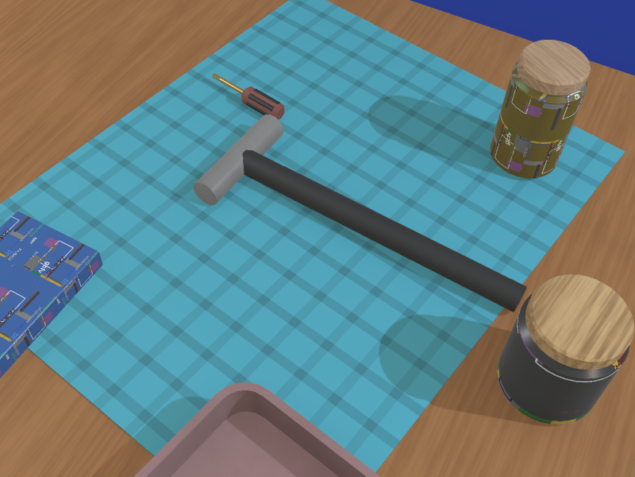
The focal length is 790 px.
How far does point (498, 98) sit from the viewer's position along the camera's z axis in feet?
2.779

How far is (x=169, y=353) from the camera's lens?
25.24 inches

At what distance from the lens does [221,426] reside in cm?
60.0

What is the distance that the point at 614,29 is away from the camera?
104.6 cm

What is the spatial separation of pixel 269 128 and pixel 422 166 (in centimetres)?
15.5

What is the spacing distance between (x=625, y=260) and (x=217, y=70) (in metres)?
0.459

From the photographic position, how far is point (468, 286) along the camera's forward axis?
67.7cm

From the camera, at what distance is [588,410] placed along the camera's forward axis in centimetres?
60.9

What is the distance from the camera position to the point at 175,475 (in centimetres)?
57.5

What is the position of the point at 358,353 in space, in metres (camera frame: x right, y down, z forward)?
(0.033, 0.094, 0.648)

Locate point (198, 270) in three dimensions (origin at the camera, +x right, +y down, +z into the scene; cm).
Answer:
(-10.4, 2.8, 69.3)

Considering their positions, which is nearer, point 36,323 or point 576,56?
point 36,323

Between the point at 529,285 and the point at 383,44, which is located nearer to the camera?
the point at 529,285

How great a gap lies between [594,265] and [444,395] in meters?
0.199

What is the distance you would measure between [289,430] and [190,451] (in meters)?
0.074

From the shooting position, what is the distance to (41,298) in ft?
2.116

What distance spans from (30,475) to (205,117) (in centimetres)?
39.0

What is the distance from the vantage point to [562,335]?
55.1cm

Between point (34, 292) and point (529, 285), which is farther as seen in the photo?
point (529, 285)

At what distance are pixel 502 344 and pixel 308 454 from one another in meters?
0.190

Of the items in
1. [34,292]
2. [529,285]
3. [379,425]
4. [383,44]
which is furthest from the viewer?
[383,44]

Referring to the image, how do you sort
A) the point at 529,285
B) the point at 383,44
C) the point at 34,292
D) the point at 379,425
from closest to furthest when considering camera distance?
the point at 379,425, the point at 34,292, the point at 529,285, the point at 383,44

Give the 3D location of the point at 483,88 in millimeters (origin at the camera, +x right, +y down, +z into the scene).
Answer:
(180, -162, 856)
